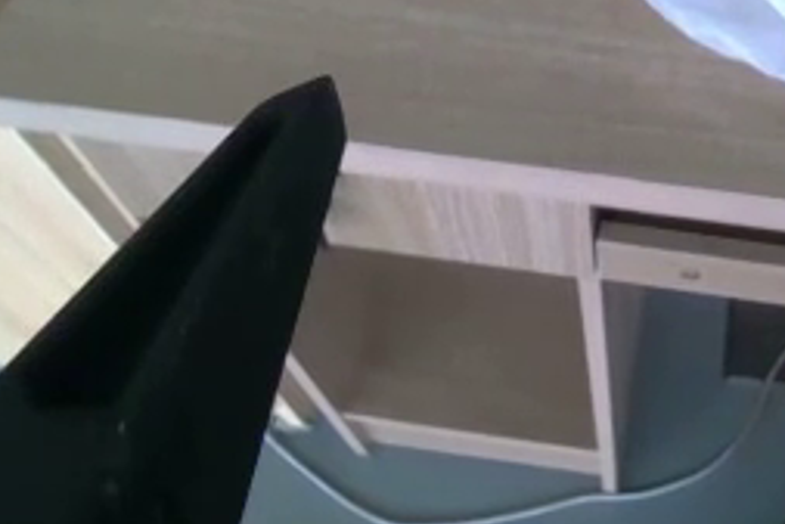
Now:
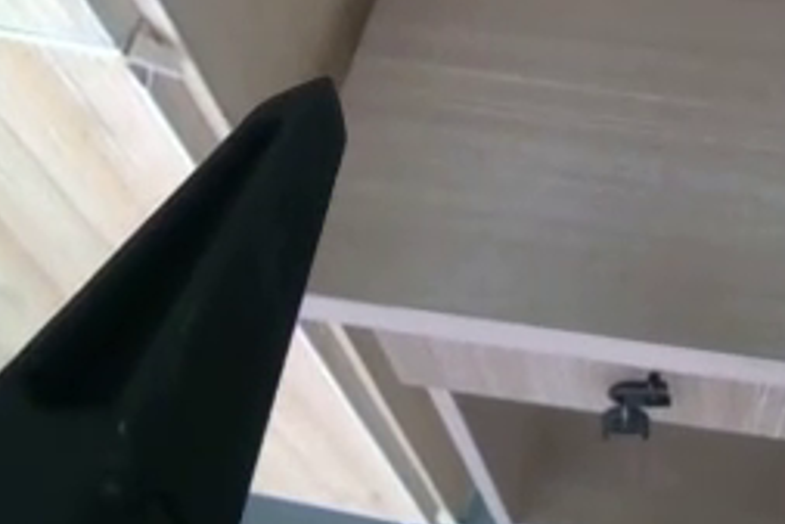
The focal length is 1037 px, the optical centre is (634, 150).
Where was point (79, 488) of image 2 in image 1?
on the gripper
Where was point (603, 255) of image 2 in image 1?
[255, 64]
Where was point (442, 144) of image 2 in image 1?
out of view
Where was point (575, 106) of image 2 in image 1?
out of view
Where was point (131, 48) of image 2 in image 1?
out of view
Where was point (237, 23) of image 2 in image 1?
out of view
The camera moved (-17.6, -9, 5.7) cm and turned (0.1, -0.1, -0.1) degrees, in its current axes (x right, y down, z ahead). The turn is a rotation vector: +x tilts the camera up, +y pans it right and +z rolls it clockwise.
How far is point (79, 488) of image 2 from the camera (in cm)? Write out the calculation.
Same point in image 1: it moves with the camera, so can't triangulate
Depth ≈ 7.6 cm
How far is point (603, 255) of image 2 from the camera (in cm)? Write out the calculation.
Same point in image 1: (255, 64)
Lens distortion: small
Without the rotation = (255, 64) rotated by (-0.1, 0.1, 0.1) degrees = (257, 65)
Disparity in x = 257 − 603 = -346 px
Pixels from centre = 257 − 634 = -377 px
Depth = (focal length × move right − pixels from centre × move ahead) ÷ disparity = (1037 × (-17.6) − (-377) × 5.7) ÷ (-346) = (-18251.2 − (-2148.9)) ÷ (-346) = -16102.3 ÷ (-346) = 46.5 cm
